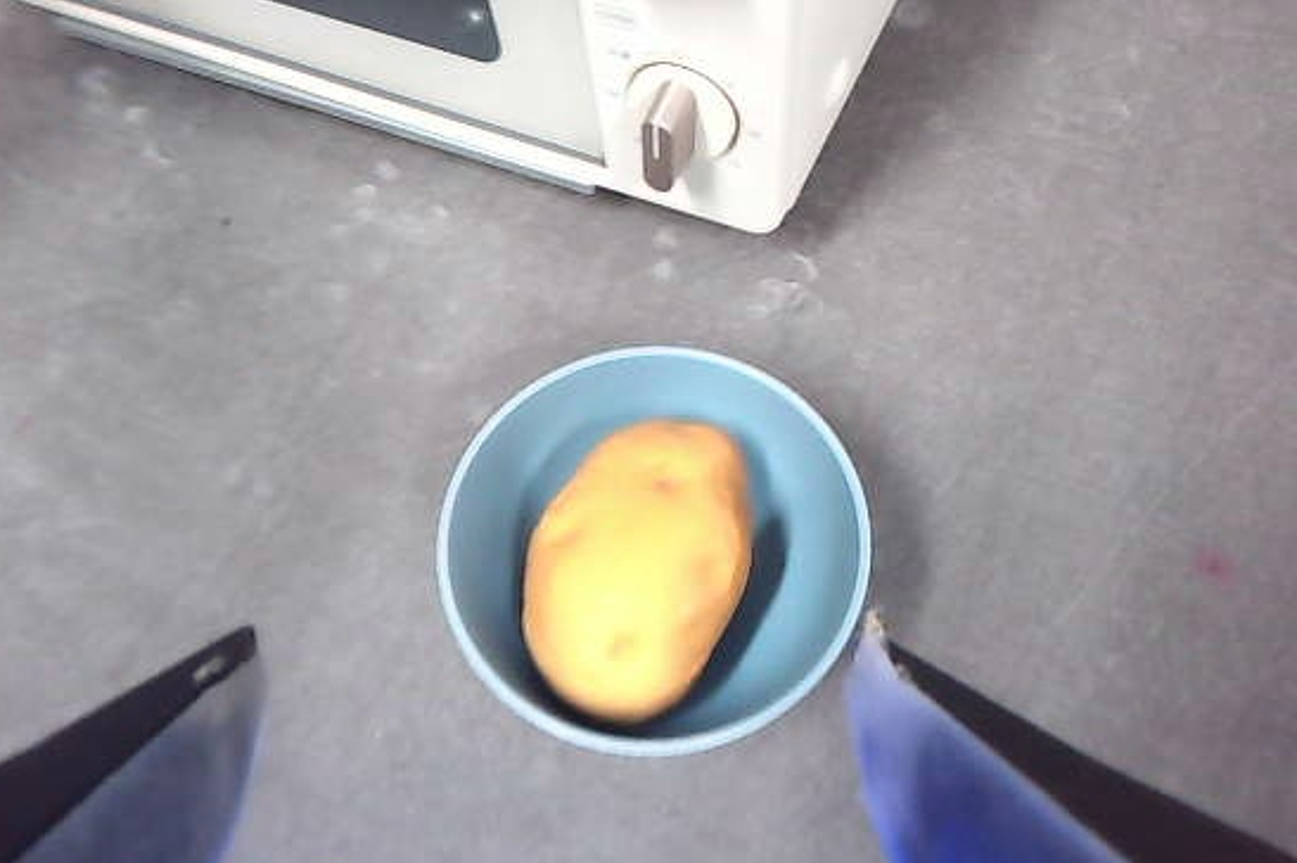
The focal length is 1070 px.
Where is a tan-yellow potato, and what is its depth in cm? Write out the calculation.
Location: (639, 567)
Edges: (564, 701), (712, 423)
Size in pixels = √((712 − 564)² + (701 − 423)²) = 315 px
Physical size ≈ 9.3 cm
Depth = focal length × physical size ÷ size in pixels = 1070 × 9.3 ÷ 315 = 31.6 cm
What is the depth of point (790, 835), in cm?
31.3
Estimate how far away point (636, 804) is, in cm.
32.3
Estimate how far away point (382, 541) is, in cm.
37.1
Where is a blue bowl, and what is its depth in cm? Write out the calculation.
Location: (816, 470)
Edges: (437, 551), (871, 551)
Size in pixels = 871 − 437 = 434 px
Physical size ≈ 12.0 cm
Depth = focal length × physical size ÷ size in pixels = 1070 × 12.0 ÷ 434 = 29.6 cm
